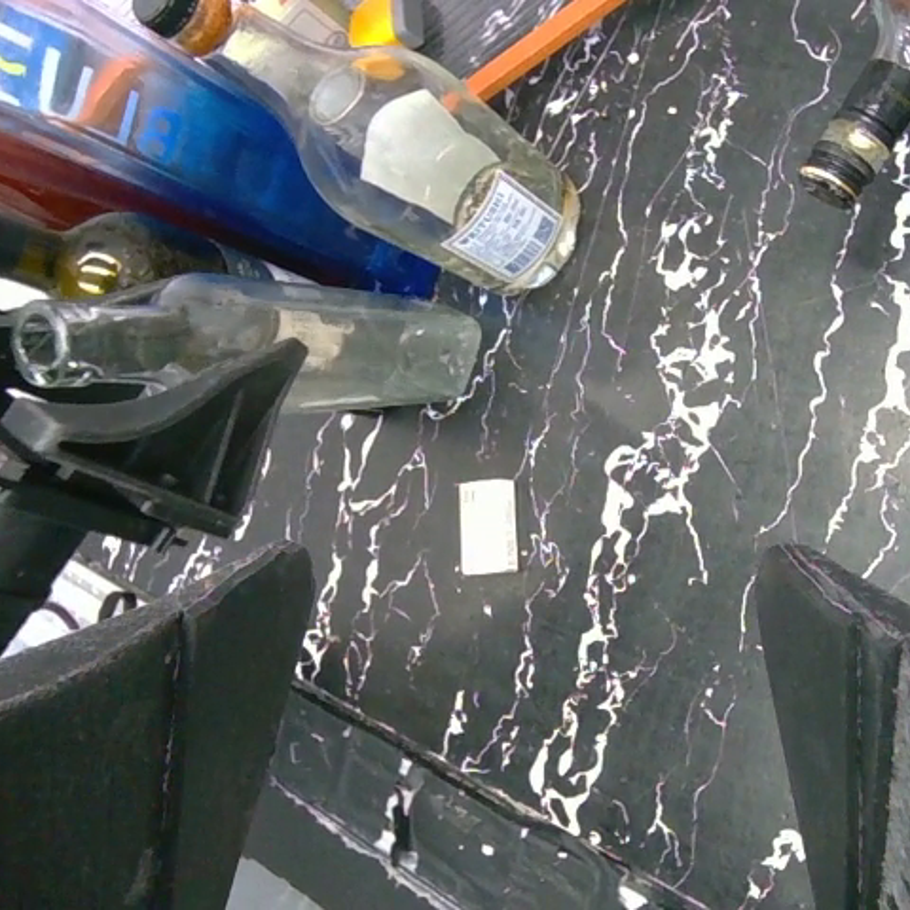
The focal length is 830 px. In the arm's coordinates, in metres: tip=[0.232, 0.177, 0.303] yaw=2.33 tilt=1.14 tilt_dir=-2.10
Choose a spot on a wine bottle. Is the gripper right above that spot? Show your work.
Wine bottle: pixel (423, 165)
Where the gripper would land: (866, 593)
Error right in the image ≈ -0.165 m
Error up in the image ≈ 0.206 m
Image right, in the arm's axes = (cos(yaw), sin(yaw)) = (cos(2.33), sin(2.33)) = (-0.688, 0.725)
Image up, in the arm's axes = (-sin(yaw), cos(yaw)) = (-0.725, -0.688)
Move = error right × image right + error up × image up = -0.165 × (-0.688, 0.725) + 0.206 × (-0.725, -0.688) = (-0.036, -0.261) m
Target = tip + move = (0.232, 0.177) + (-0.036, -0.261) = (0.196, -0.084) m
Length of the move = √((-0.036)² + (-0.261)²) = 0.263 m
Lined up (within 0.02 m)? 0.263 ≥ 0.02, so no
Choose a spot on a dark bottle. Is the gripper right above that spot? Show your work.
Dark bottle: pixel (122, 251)
Where the gripper would land: (866, 593)
Error right in the image ≈ -0.284 m
Error up in the image ≈ 0.162 m
Image right, in the arm's axes = (cos(yaw), sin(yaw)) = (cos(2.33), sin(2.33)) = (-0.688, 0.725)
Image up, in the arm's axes = (-sin(yaw), cos(yaw)) = (-0.725, -0.688)
Move = error right × image right + error up × image up = -0.284 × (-0.688, 0.725) + 0.162 × (-0.725, -0.688) = (0.078, -0.317) m
Target = tip + move = (0.232, 0.177) + (0.078, -0.317) = (0.310, -0.140) m
Length of the move = √(0.078² + (-0.317)²) = 0.326 m
Lined up (within 0.02 m)? 0.326 ≥ 0.02, so no
